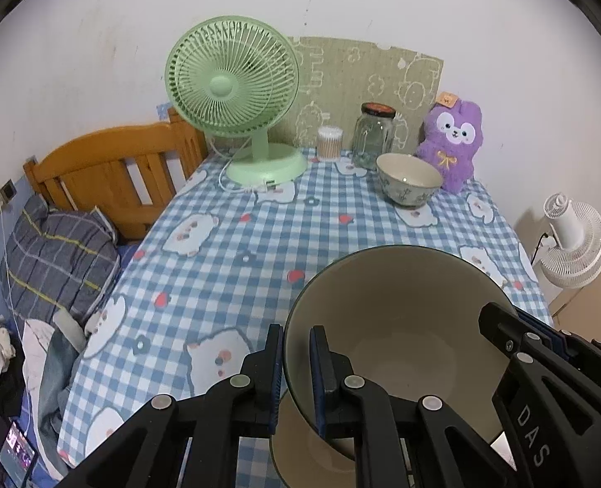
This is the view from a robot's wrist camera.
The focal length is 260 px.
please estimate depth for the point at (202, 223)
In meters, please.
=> 0.398 meters
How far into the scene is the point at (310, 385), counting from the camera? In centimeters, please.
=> 10.4 centimeters
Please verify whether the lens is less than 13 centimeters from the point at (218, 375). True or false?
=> False
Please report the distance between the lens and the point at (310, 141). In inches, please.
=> 23.3 inches
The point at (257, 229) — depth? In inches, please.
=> 15.4 inches
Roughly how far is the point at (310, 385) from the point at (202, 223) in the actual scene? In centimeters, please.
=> 35.3 centimeters
